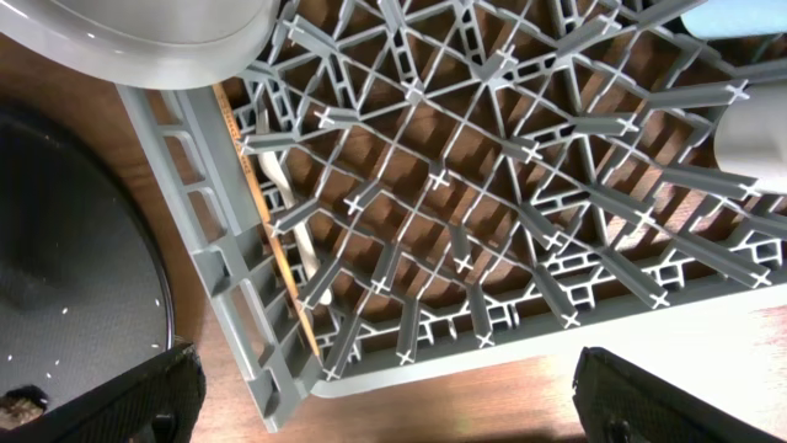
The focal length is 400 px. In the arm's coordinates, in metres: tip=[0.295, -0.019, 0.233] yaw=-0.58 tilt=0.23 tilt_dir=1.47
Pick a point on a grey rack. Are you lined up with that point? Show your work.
Grey rack: pixel (285, 374)
Going straight down, the gripper lands at: (421, 203)
Gap right in the picture ≈ -0.100 m
Gap up in the picture ≈ -0.130 m
Picture right, in the arm's axes = (cos(yaw), sin(yaw)) = (cos(-0.58), sin(-0.58)) = (0.836, -0.548)
Picture up, in the arm's axes = (-sin(yaw), cos(yaw)) = (0.548, 0.836)
Move = gap right × picture right + gap up × picture up = -0.100 × (0.836, -0.548) + (-0.130) × (0.548, 0.836) = (-0.155, -0.054) m
Goal = tip + move = (0.295, -0.019) + (-0.155, -0.054) = (0.140, -0.073) m
Distance to move = √((-0.155)² + (-0.054)²) = 0.164 m
Lined up (within 0.02 m)? 0.164 ≥ 0.02, so no
